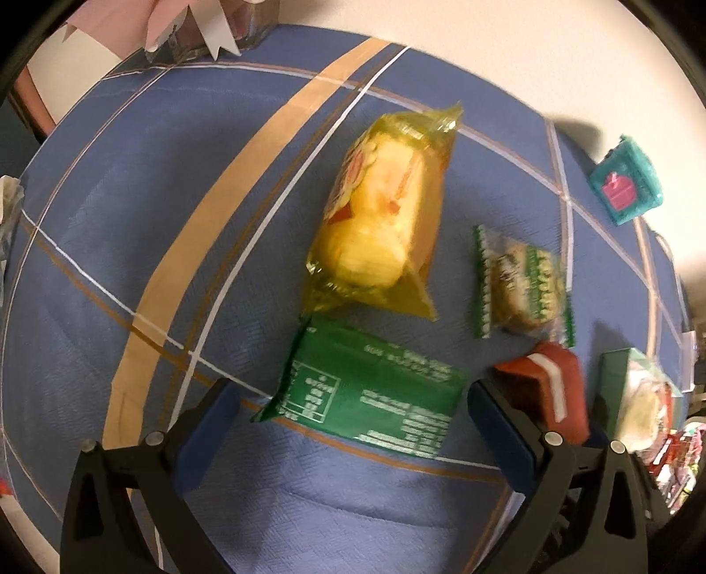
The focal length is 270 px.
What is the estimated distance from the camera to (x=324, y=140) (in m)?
0.15

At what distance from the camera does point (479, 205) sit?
15.6 cm

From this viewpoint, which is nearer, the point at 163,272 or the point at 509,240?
the point at 163,272

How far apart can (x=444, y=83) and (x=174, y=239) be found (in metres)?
0.28

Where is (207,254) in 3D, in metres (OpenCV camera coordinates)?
(-0.076, -0.026, 0.127)

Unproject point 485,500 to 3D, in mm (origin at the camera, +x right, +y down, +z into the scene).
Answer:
(80, 118, 115)

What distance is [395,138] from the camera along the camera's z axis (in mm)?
103

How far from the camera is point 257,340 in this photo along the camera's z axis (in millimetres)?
121

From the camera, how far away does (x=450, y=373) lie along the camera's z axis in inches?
4.39

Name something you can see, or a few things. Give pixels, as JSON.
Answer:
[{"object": "green packet", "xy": [370, 397]}, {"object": "yellow chip bag", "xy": [379, 220]}, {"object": "green-striped cracker packet", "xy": [522, 282]}]

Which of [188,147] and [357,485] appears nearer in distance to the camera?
[357,485]

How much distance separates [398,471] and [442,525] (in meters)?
0.05

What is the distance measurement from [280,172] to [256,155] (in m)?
0.02

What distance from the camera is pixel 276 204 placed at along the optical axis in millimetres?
138

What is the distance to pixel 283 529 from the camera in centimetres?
9.9

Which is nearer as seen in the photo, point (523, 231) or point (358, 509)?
point (358, 509)

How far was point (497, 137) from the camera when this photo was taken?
0.18 m

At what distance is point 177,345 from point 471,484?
17.4cm
